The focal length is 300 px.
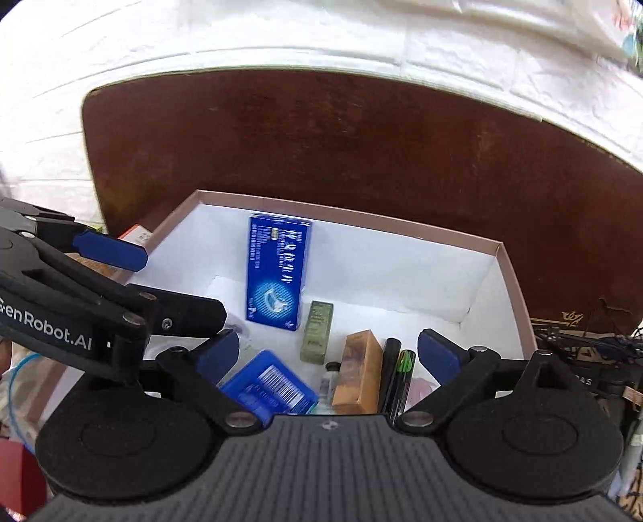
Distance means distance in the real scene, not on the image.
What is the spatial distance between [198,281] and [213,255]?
0.113 feet

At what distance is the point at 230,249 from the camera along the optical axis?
0.261 meters

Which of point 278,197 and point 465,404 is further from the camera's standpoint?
point 278,197

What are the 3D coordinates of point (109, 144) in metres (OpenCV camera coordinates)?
(-0.210, -0.116, 0.214)

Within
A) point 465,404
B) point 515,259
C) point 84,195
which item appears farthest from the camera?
point 84,195

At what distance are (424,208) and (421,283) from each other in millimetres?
60

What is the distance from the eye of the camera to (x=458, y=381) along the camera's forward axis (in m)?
0.071

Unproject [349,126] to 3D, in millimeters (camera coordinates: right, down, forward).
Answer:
(14, -92, 184)

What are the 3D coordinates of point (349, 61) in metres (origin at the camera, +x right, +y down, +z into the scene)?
(0.014, -0.142, 0.173)

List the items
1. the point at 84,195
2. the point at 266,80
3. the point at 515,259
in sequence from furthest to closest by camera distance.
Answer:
1. the point at 84,195
2. the point at 515,259
3. the point at 266,80

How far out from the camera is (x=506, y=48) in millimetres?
143

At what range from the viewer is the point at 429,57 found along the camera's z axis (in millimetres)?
162

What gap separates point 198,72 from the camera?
6.82 inches

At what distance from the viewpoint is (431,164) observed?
18.8 cm

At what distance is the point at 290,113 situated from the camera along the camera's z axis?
184 millimetres

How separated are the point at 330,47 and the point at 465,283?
0.675 ft

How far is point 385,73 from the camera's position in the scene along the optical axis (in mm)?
175

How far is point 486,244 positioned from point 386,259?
0.082 meters

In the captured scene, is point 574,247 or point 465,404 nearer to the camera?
point 465,404

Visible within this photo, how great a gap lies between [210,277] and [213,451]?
256 mm

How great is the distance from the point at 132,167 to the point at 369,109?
0.217 metres

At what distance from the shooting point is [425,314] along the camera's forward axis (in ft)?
0.852
